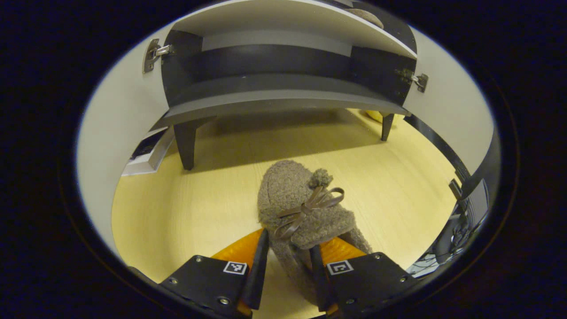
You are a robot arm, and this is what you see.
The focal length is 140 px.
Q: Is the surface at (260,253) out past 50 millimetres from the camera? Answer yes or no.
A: Yes
